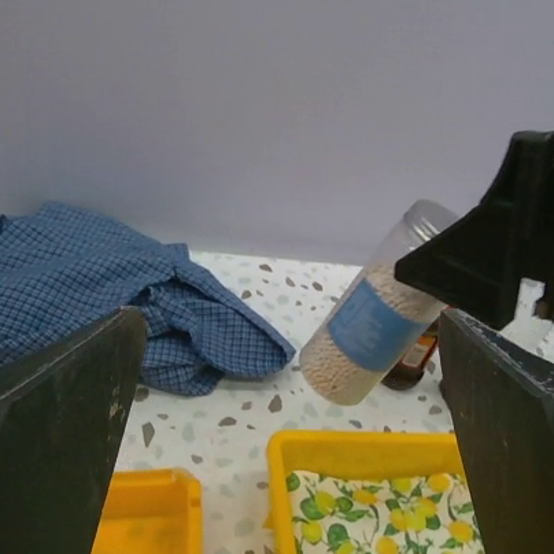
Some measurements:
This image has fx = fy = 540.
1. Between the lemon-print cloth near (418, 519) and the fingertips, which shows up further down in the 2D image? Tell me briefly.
The lemon-print cloth near (418, 519) is further down in the 2D image.
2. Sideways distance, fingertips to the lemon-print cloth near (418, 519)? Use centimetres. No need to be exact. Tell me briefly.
That's 10 centimetres right.
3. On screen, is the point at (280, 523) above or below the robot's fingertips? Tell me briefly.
In the picture, the point at (280, 523) is below the robot's fingertips.
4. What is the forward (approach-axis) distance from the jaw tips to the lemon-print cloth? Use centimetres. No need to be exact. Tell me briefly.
5 centimetres.
